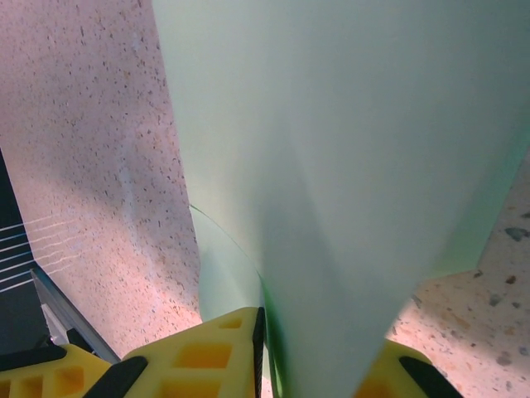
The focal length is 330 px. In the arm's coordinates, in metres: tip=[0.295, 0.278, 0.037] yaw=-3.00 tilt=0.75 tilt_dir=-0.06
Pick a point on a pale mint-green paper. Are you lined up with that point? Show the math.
Pale mint-green paper: at (354, 136)
Spot straight below the gripper: (302, 299)
Gap right in the picture ≈ 0.012 m
Gap up in the picture ≈ 0.052 m
Picture right, in the arm's axes = (cos(yaw), sin(yaw)) = (cos(-3.00), sin(-3.00)) = (-0.990, -0.141)
Picture up, in the arm's axes = (-sin(yaw), cos(yaw)) = (0.141, -0.990)
Move = gap right × picture right + gap up × picture up = 0.012 × (-0.990, -0.141) + 0.052 × (0.141, -0.990) = (-0.005, -0.053) m
New position = tip + move = (0.295, 0.278) + (-0.005, -0.053) = (0.290, 0.225) m
Distance to move = √((-0.005)² + (-0.053)²) = 0.053 m
Lined up (within 0.02 m)? 0.053 ≥ 0.02, so no
